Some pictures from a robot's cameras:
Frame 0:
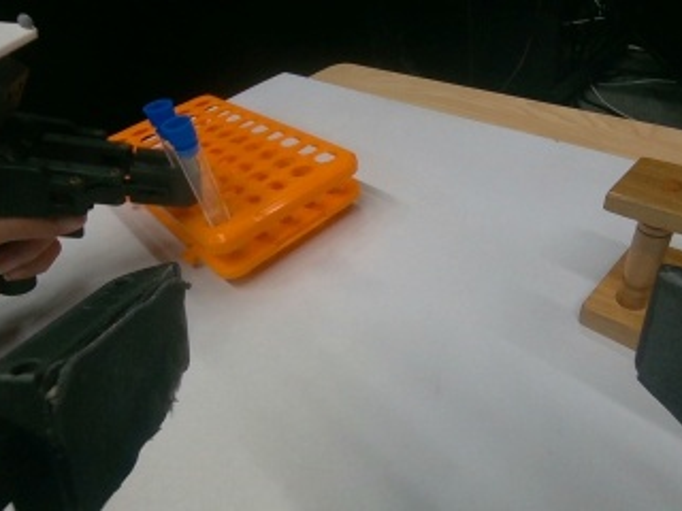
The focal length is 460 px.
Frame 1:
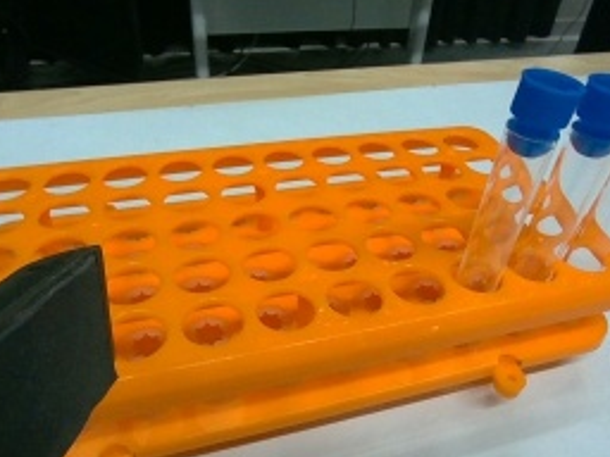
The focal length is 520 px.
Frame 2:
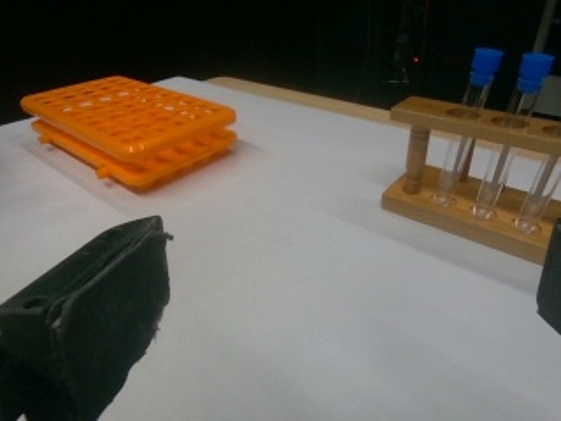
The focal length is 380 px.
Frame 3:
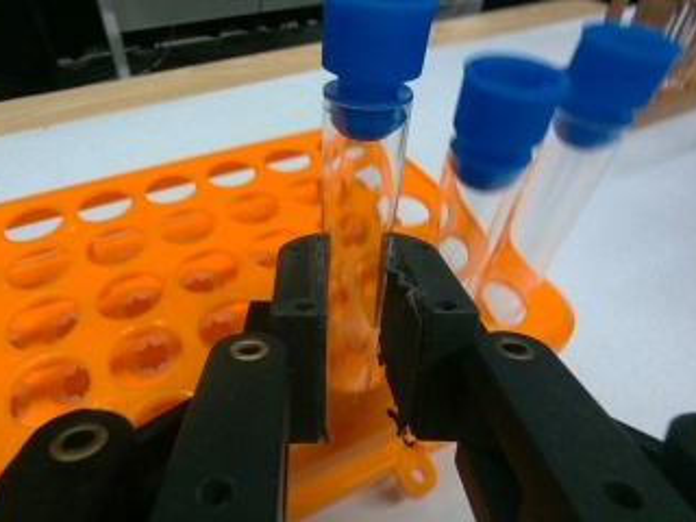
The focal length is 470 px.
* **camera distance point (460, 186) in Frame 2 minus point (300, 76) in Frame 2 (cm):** -135
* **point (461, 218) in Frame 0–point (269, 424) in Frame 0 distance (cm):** 19
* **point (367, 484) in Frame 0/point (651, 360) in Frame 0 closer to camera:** point (651, 360) in Frame 0
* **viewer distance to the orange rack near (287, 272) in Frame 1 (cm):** 18
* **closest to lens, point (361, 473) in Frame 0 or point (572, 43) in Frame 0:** point (361, 473) in Frame 0
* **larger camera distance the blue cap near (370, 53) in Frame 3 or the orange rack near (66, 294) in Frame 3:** orange rack
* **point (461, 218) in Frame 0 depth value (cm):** 33
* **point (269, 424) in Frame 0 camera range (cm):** 24
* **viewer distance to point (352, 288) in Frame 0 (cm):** 30
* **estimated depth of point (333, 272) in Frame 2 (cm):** 25
